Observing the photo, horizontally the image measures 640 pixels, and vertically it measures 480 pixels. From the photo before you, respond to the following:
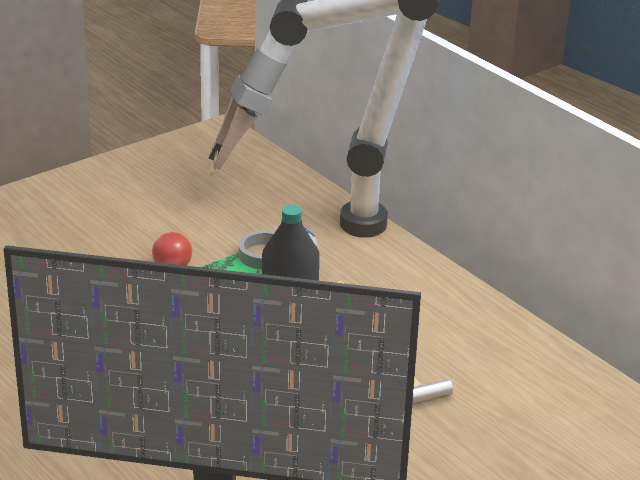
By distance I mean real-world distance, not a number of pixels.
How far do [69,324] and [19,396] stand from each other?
0.152m

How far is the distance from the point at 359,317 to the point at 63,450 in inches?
19.20

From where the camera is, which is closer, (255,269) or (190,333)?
(190,333)

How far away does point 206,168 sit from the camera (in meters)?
2.971

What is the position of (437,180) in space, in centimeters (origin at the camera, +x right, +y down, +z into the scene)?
(22.1, -11.2, 280.3)

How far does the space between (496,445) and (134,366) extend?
24.48 inches

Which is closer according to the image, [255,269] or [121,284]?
[121,284]

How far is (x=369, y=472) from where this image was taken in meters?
1.985

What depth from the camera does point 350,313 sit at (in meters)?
1.855

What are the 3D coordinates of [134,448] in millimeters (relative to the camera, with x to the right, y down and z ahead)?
(-252, 284, 2030)

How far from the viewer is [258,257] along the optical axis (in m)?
2.652

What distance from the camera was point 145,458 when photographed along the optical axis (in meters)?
2.037

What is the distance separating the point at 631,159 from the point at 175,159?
3.281 ft

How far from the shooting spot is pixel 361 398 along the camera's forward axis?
6.306ft

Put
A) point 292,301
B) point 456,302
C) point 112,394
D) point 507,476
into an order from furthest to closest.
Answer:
point 456,302 > point 507,476 > point 112,394 > point 292,301

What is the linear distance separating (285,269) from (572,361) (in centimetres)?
54.0

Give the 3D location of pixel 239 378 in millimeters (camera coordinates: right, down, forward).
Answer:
(-105, 180, 1937)

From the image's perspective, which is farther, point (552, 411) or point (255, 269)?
point (255, 269)

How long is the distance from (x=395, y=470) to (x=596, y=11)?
327.7 centimetres

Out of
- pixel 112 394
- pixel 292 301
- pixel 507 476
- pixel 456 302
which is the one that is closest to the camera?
pixel 292 301

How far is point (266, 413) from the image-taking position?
6.432 feet

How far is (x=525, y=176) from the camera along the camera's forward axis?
8.533ft

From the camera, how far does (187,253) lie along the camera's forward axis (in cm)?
262.3
